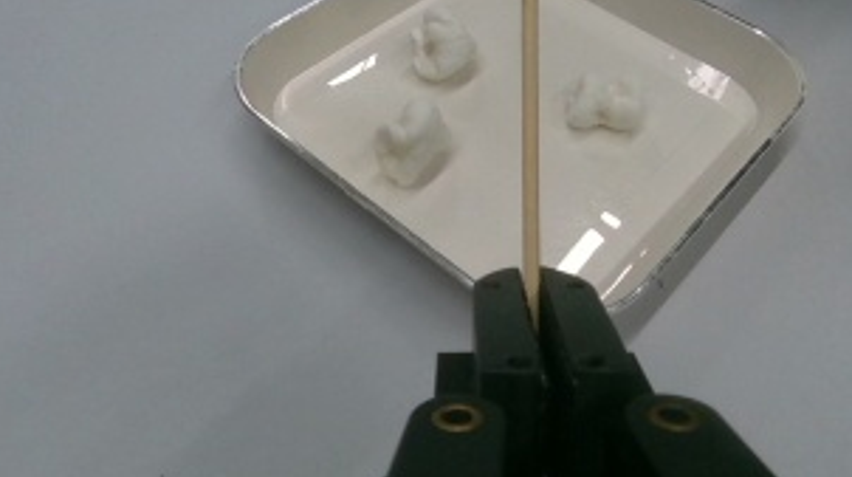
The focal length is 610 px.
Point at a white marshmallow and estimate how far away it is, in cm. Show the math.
Position in the image: (416, 136)
Edge pixels: (382, 174), (441, 121)
Span in pixels = √((441 − 382)² + (174 − 121)²) = 79 px
True span ≈ 2.4 cm
Depth = focal length × true span / span in pixels = 610 × 2.4 / 79 = 18.5 cm
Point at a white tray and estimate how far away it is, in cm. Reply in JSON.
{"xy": [636, 187], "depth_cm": 19.8}
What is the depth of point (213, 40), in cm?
23.0
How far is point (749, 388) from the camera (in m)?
0.165
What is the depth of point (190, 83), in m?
0.217
